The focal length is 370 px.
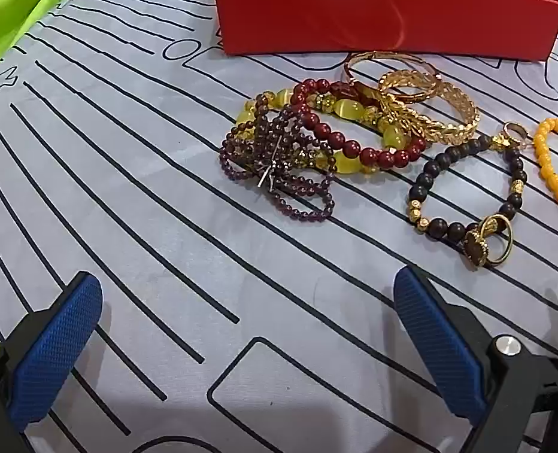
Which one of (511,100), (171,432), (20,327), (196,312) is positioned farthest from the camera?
(511,100)

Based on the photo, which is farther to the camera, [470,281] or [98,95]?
[98,95]

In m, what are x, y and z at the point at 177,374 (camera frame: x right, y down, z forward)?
(-0.032, 0.051, 0.114)

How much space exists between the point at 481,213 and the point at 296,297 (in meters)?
0.089

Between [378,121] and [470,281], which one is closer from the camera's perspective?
[470,281]

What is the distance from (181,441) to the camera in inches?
4.00

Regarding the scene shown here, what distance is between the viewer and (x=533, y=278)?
127 millimetres

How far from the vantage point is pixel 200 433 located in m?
0.103

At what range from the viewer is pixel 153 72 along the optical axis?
0.200m

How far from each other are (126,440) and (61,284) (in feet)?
0.221

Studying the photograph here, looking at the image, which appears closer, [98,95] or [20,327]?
[20,327]

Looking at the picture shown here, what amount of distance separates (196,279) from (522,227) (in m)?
0.141

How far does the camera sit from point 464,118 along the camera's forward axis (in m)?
0.175

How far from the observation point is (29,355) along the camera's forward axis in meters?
0.068

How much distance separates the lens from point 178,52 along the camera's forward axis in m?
0.210

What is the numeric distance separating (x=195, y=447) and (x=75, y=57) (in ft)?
0.834

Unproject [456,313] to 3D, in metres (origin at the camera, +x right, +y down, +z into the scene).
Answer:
(0.048, 0.025, 0.089)

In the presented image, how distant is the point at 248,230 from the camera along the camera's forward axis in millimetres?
144

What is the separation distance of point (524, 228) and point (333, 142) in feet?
0.317

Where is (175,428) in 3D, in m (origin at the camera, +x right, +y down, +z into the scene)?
(-0.031, 0.067, 0.104)

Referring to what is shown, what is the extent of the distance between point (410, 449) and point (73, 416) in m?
0.112

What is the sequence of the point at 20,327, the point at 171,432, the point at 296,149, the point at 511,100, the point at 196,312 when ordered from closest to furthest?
the point at 20,327 → the point at 171,432 → the point at 196,312 → the point at 296,149 → the point at 511,100

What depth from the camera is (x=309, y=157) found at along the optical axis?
0.153 metres
